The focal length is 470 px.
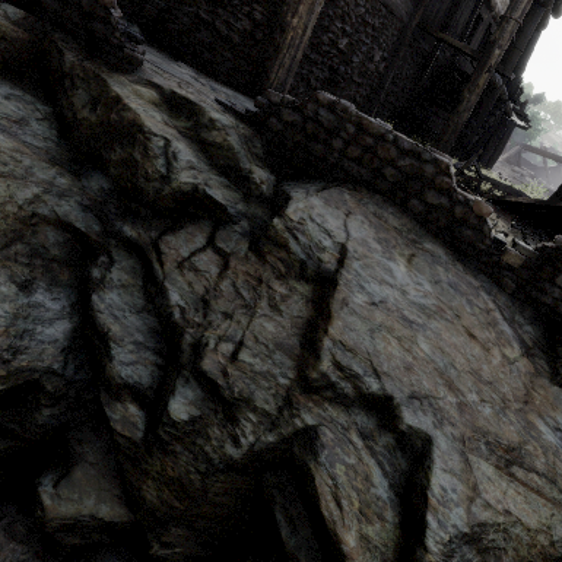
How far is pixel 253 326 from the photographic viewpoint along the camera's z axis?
4429 mm

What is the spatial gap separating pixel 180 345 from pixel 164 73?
146 inches

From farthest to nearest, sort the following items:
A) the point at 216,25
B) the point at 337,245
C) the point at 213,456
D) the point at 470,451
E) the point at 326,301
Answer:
1. the point at 216,25
2. the point at 337,245
3. the point at 326,301
4. the point at 213,456
5. the point at 470,451

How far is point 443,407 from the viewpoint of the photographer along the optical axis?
403 cm

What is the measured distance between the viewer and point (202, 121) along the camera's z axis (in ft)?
18.2

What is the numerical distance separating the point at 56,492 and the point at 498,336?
4.65m

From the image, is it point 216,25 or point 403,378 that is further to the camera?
point 216,25

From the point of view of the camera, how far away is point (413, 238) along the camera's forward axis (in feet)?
17.2

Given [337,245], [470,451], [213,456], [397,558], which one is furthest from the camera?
[337,245]

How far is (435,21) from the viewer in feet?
41.0

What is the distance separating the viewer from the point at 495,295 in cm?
506

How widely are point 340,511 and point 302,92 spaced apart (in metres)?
7.56

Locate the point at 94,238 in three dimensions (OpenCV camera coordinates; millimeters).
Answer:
(-2052, -458, 5210)

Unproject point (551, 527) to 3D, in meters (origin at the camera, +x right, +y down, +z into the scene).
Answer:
(2.24, 2.05, 3.75)

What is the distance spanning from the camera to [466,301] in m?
4.86

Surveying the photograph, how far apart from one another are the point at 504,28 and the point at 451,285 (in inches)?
335

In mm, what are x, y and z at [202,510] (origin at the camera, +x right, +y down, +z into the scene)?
(-745, 2178, 4377)

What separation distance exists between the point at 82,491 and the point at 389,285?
143 inches

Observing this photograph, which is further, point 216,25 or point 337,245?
point 216,25

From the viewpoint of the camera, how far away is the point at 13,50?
5221 millimetres

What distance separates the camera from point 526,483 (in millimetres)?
3852

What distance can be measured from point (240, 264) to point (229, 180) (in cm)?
116

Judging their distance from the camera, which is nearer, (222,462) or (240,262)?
(222,462)
